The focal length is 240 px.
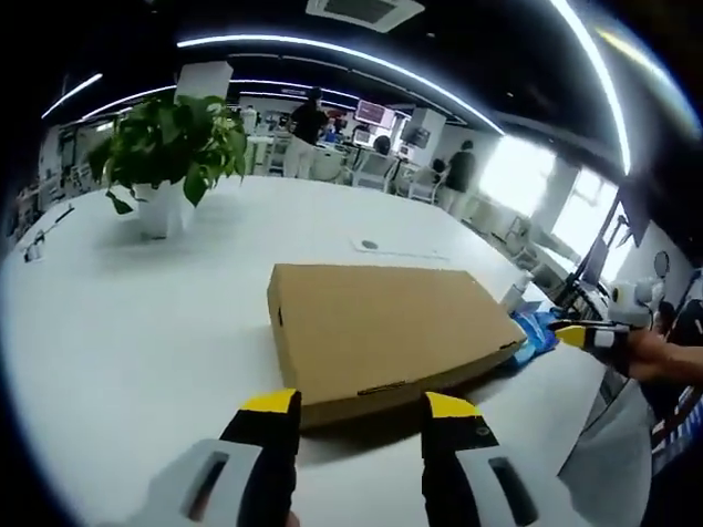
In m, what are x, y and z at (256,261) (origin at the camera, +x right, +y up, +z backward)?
(-0.167, 0.005, -0.387)

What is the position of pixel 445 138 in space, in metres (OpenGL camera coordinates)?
(2.369, 3.298, -5.083)

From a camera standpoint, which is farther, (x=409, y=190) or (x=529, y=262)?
(x=409, y=190)

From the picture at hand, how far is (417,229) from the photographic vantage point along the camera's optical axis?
0.76 meters

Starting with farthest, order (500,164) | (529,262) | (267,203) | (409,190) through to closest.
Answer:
(500,164) > (409,190) > (529,262) > (267,203)

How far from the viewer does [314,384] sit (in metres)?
0.13

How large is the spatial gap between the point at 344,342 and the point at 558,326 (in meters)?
0.32

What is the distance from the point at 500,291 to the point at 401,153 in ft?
11.01

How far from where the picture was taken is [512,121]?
10.611 feet

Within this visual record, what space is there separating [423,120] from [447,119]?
2.609 ft

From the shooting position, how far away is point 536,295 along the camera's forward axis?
0.62 m

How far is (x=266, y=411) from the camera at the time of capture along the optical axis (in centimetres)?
7.6

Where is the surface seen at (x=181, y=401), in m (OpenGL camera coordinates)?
(-0.176, -0.132, -0.157)

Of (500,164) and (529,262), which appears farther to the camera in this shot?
(500,164)

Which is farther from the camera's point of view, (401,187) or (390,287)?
(401,187)

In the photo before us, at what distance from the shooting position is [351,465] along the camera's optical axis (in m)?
0.15

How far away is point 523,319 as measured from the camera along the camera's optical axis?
1.252ft

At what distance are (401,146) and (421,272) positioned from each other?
3599 millimetres

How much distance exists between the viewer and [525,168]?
3.57 metres

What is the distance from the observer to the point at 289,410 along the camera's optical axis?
7.9 centimetres

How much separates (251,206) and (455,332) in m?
0.58

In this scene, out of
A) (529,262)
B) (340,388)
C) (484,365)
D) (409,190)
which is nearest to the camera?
(340,388)

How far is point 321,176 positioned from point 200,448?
305.3 cm
